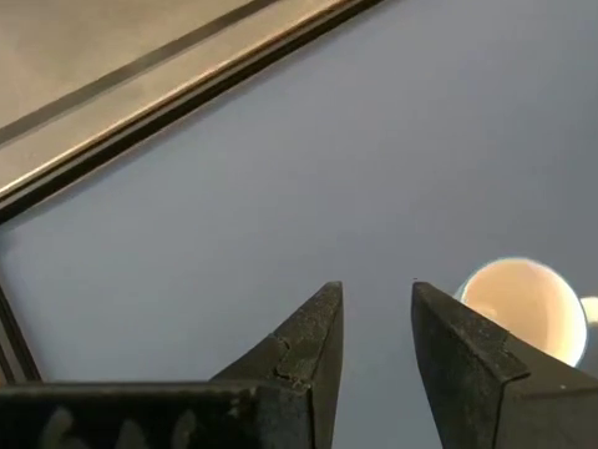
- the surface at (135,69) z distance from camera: 1819 millimeters.
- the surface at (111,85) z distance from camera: 1796 millimeters.
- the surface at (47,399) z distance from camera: 39 millimeters.
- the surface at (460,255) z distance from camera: 377 millimeters.
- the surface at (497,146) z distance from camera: 418 millimeters.
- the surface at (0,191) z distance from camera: 446 millimeters.
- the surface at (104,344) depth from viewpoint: 389 millimeters.
